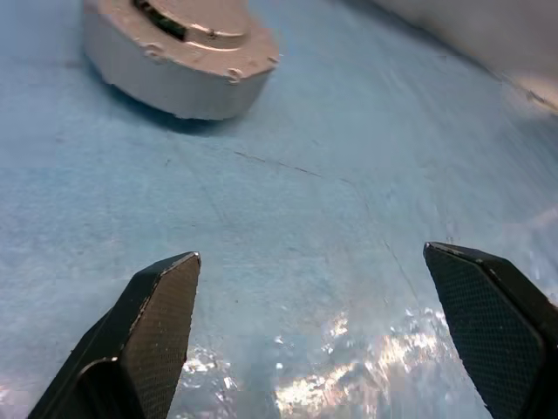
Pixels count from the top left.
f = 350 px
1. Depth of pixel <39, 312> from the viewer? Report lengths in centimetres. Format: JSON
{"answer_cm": 10.3}
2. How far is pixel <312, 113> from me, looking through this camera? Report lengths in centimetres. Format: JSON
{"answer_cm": 24.2}
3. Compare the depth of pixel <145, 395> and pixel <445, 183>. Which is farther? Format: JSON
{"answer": "pixel <445, 183>"}
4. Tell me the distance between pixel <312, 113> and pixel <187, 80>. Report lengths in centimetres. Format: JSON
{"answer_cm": 10.7}
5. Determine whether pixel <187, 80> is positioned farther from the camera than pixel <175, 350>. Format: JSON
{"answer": true}
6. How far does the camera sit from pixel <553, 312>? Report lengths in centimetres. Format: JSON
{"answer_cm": 6.5}
